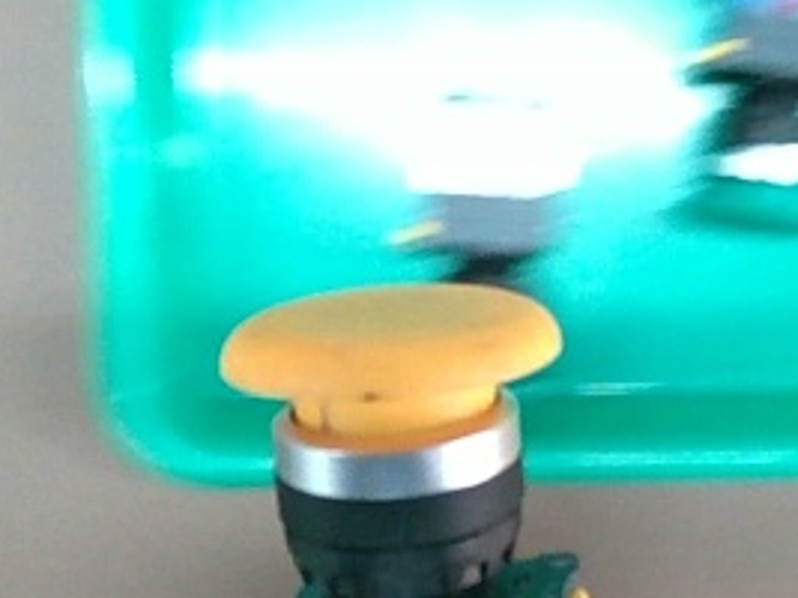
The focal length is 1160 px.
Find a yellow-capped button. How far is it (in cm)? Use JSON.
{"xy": [372, 366], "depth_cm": 13.5}
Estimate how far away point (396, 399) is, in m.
0.135
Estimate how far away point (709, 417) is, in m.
0.313
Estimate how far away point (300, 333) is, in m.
0.143
